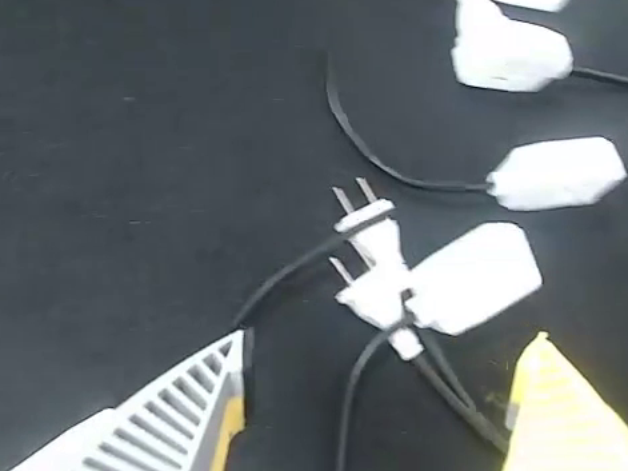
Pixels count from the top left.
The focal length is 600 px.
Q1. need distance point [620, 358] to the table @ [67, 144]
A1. 264 mm.

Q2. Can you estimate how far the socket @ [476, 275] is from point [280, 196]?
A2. 90 mm.

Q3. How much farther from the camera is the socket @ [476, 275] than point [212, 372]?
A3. 140 mm.

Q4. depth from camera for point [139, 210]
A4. 248 mm.

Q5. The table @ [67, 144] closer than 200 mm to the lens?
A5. No.

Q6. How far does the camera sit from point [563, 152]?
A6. 293 mm.

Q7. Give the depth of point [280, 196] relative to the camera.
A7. 269 mm.

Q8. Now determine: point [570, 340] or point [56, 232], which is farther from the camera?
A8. Point [570, 340].

